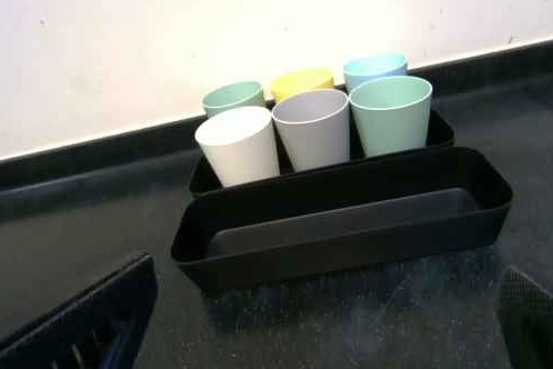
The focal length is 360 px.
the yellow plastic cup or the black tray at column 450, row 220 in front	the black tray
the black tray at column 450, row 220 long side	268 mm
